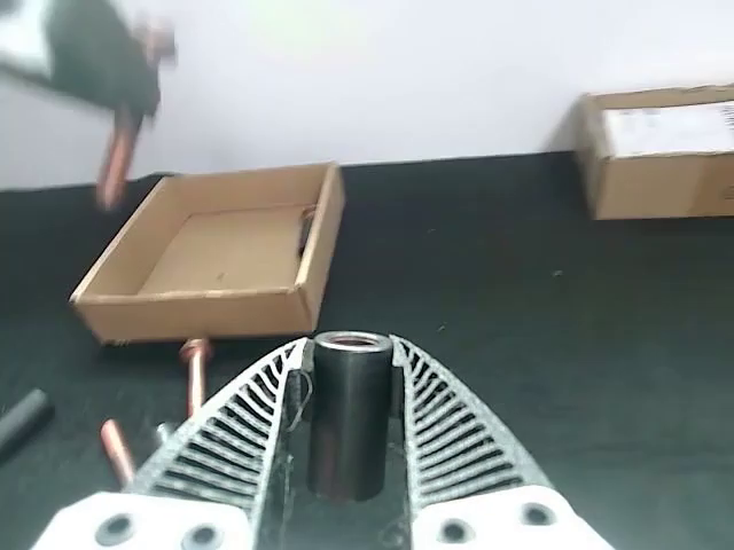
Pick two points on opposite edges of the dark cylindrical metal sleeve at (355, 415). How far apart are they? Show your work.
Real size ~ 1.8 cm
Opposite edges: (313, 413), (389, 417)
Size in the image = sqrt((389 - 313)**2 + (417 - 413)**2) = 76 px
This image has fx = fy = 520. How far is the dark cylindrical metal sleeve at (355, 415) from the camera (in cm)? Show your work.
Distance from the camera = focal length * real size / size in the image = 520 * 1.8 / 76 = 12.3 cm
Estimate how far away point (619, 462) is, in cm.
24.7
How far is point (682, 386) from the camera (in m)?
0.273
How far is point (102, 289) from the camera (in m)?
0.364
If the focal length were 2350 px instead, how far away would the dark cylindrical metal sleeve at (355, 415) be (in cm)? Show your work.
Distance from the camera = focal length * real size / size in the image = 2350 * 1.8 / 76 = 55.7 cm
